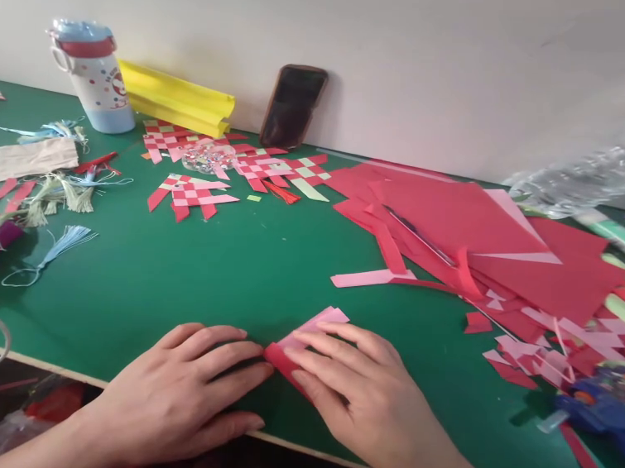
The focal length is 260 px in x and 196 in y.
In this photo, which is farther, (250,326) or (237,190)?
(237,190)

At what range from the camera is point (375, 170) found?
542 mm

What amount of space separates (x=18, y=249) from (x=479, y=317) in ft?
1.866

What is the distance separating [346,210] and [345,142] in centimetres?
20.6

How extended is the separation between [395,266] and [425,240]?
0.290 feet

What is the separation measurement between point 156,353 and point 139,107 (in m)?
0.545

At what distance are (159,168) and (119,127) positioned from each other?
0.152m

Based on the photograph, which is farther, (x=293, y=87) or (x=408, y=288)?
(x=293, y=87)

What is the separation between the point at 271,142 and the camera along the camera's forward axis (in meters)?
0.482

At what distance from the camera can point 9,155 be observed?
0.292 metres

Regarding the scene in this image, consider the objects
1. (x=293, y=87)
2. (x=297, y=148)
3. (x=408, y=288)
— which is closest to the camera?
(x=408, y=288)

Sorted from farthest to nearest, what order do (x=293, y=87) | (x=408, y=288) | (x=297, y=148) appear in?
1. (x=297, y=148)
2. (x=293, y=87)
3. (x=408, y=288)

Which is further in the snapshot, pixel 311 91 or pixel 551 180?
pixel 551 180

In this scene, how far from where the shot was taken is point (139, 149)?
1.292 ft

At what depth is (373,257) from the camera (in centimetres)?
39.7

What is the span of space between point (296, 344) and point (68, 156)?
49.1 centimetres

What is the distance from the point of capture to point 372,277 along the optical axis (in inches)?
14.52

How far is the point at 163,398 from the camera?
17.5cm

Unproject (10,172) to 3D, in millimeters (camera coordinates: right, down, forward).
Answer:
(-453, -124, 277)

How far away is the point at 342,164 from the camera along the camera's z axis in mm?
530

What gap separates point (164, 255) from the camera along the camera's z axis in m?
0.288

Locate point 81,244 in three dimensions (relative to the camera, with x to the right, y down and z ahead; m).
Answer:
(-0.284, 0.019, 0.258)

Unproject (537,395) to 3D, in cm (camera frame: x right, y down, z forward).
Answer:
(21.1, 21.2, 34.7)
